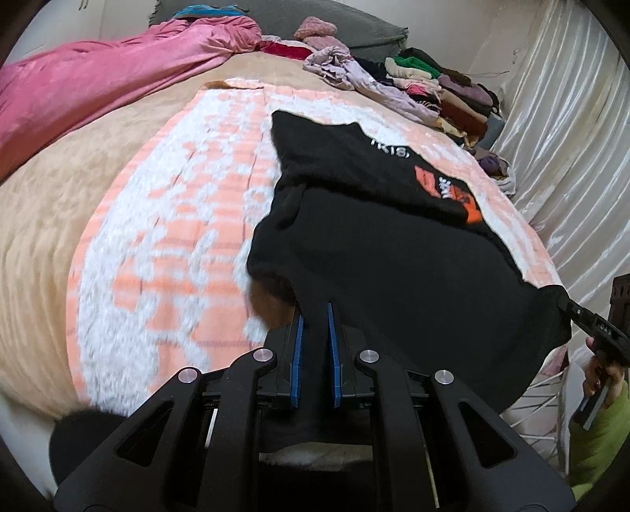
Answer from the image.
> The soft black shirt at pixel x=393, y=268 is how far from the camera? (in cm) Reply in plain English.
21.5 cm or so.
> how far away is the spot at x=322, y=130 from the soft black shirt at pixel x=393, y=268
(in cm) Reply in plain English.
approx 21.9 cm
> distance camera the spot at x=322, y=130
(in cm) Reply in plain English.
Estimated at 31.3 cm.
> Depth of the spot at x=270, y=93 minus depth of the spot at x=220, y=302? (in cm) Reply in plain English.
33.4 cm more distance.
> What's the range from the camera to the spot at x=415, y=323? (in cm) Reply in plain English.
18.4 cm.
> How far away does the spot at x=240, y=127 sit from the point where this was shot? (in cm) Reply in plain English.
Roughly 31.9 cm.
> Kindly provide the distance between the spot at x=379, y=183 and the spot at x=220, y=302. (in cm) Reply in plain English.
Estimated: 22.3 cm.
